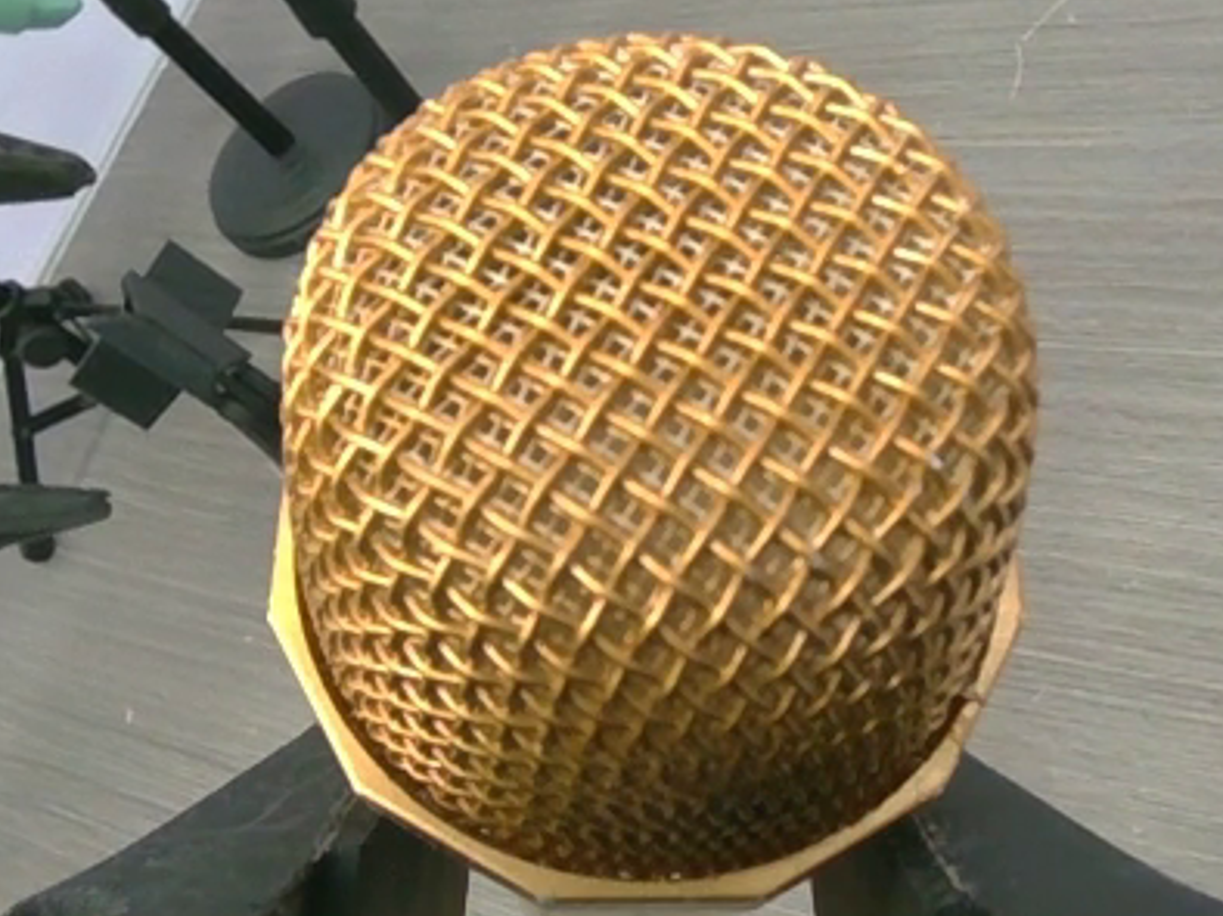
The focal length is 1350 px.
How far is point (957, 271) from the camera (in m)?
0.081
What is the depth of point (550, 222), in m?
0.077
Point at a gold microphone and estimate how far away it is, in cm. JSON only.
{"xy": [665, 333], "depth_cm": 7.6}
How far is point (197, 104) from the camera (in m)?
0.797
